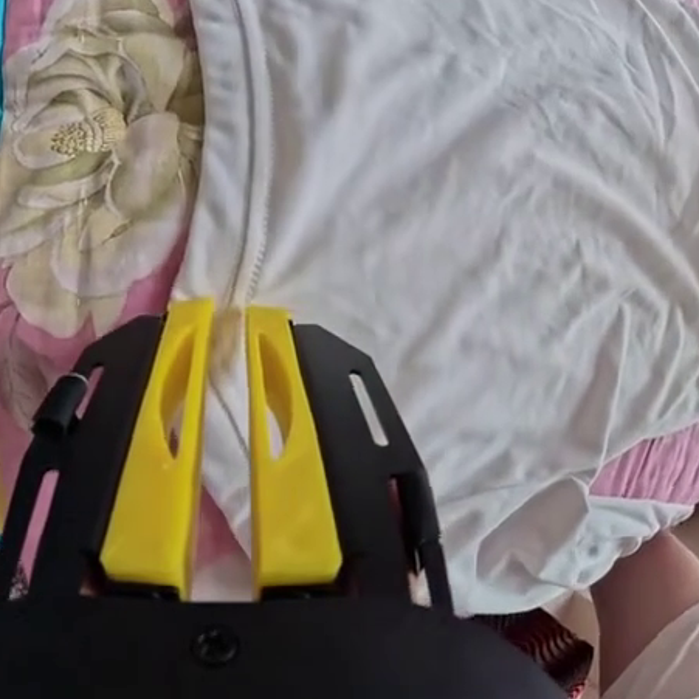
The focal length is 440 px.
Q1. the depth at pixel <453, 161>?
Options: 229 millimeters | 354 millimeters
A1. 229 millimeters

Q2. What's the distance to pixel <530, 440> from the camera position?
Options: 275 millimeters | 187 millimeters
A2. 275 millimeters

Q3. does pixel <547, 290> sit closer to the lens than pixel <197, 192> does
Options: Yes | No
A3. No

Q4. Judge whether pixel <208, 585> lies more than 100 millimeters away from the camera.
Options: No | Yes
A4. Yes

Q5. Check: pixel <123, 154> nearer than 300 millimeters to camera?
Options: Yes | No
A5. Yes

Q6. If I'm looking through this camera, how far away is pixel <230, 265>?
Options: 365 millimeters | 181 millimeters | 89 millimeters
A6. 181 millimeters

